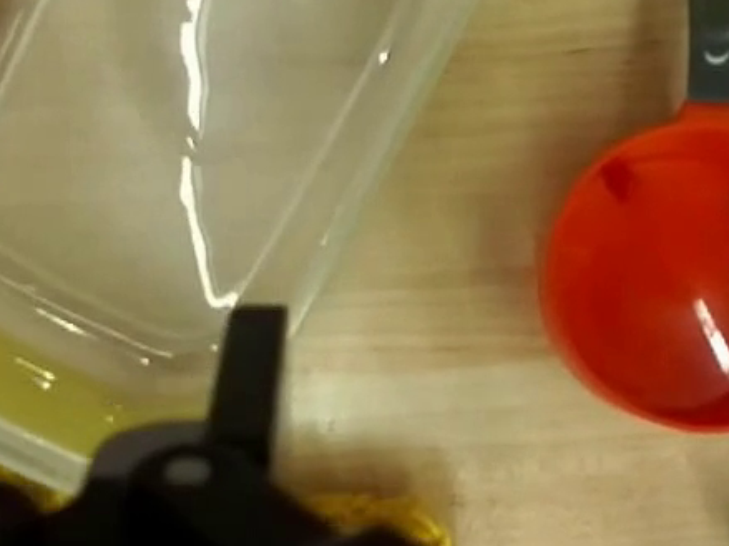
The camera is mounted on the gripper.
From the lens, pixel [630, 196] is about 30.3 centimetres away.
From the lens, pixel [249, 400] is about 13.2 centimetres away.
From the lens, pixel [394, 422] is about 33.2 centimetres away.
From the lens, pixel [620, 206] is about 30.3 centimetres away.
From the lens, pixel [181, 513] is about 11.1 centimetres away.
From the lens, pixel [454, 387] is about 32.9 centimetres away.
